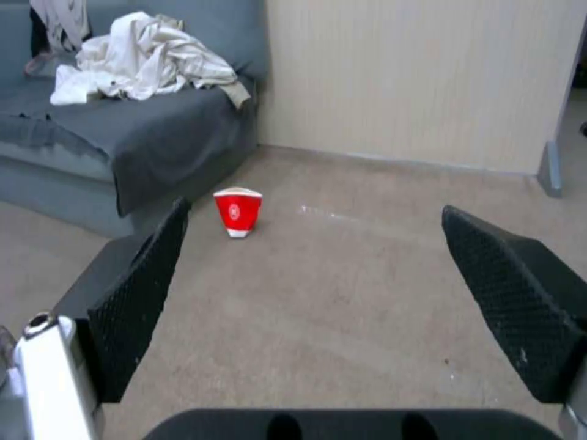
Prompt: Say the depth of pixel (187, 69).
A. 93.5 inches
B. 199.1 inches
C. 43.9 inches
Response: C. 43.9 inches

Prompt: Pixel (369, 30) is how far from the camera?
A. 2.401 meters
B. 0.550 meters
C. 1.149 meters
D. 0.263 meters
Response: C. 1.149 meters

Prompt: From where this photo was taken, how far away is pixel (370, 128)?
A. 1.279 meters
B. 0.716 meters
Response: A. 1.279 meters

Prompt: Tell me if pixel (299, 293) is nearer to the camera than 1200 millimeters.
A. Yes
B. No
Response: A. Yes

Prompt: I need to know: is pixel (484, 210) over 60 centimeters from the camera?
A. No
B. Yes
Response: B. Yes

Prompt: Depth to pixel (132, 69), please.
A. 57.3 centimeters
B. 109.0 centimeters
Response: B. 109.0 centimeters

